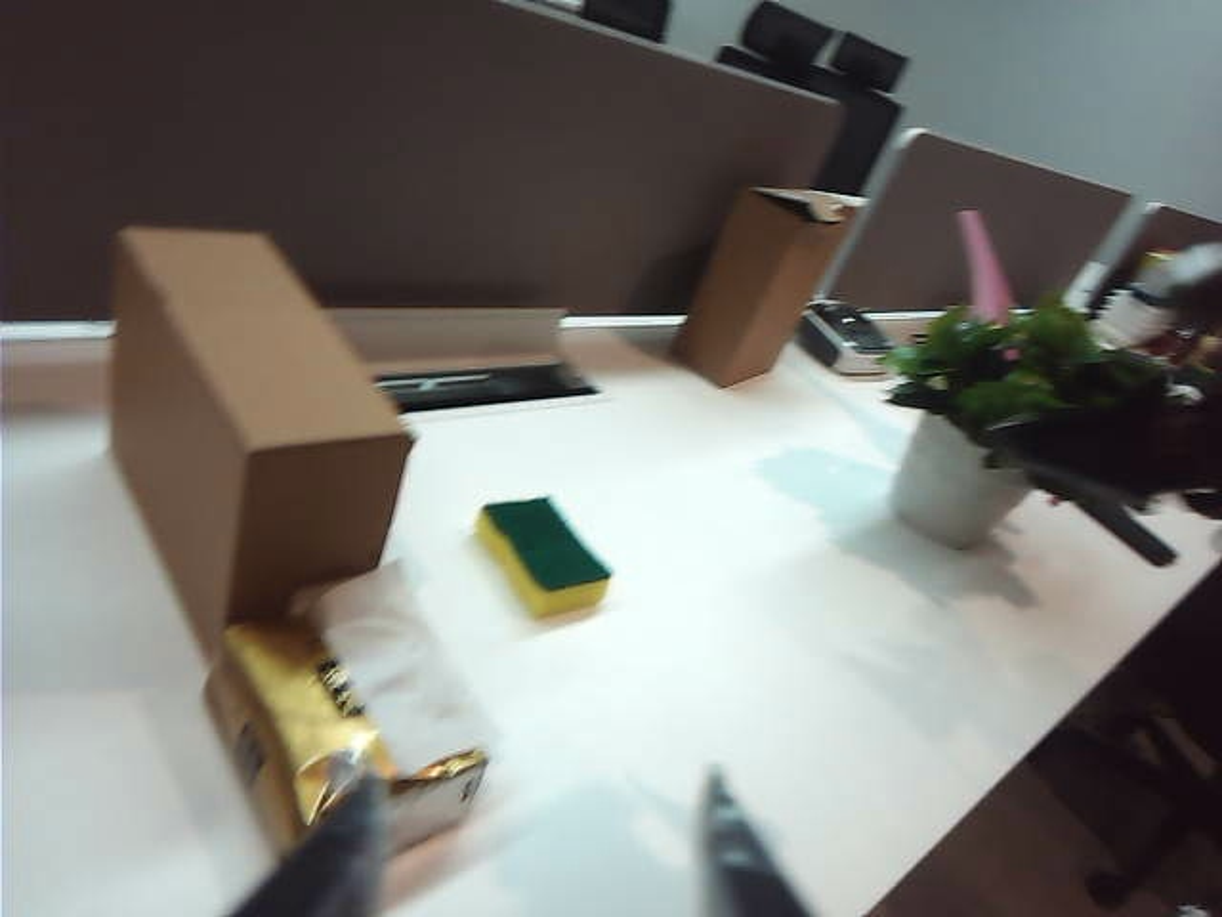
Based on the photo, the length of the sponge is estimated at 10.7 cm.
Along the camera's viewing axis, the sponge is 66.3 cm out.
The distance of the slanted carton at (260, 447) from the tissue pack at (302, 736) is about 14.7 cm.
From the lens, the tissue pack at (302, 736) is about 44.1 cm away.
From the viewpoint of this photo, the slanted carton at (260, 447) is 42.8 cm away.
